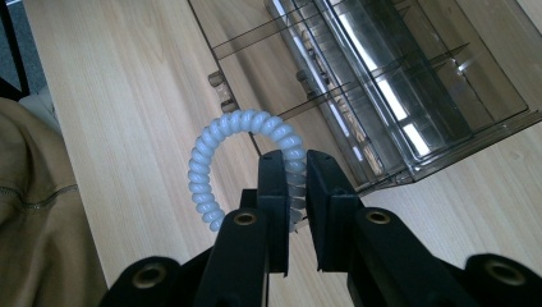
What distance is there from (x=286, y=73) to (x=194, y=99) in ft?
0.34

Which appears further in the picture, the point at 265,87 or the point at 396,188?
the point at 265,87

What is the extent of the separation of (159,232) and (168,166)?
0.06 meters

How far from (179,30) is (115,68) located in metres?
0.08

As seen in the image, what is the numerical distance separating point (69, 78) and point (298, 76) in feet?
0.82

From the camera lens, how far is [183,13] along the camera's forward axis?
0.32 metres

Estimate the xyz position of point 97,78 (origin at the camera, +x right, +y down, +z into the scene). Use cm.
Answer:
(-18.9, -8.2, 30.2)

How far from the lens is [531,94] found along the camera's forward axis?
21.6 cm

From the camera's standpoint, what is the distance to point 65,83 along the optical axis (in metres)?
0.30

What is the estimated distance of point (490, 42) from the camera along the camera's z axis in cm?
22.8

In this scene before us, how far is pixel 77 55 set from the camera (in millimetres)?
308

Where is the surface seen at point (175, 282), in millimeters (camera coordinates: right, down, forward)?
(-19, 25, 55)

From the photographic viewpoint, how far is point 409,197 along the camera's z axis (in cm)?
27.3

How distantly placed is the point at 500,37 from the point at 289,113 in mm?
184

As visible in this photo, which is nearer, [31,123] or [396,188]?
[396,188]

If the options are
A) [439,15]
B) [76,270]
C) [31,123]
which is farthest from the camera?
[31,123]

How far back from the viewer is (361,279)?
0.07 meters

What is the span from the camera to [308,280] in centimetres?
26.0

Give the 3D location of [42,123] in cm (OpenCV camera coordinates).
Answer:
(-28.2, -3.7, 34.2)

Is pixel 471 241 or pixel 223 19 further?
pixel 223 19

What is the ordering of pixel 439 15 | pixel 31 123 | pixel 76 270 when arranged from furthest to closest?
pixel 31 123, pixel 76 270, pixel 439 15

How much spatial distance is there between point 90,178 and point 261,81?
20.2cm

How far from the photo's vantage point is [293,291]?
25.8 centimetres
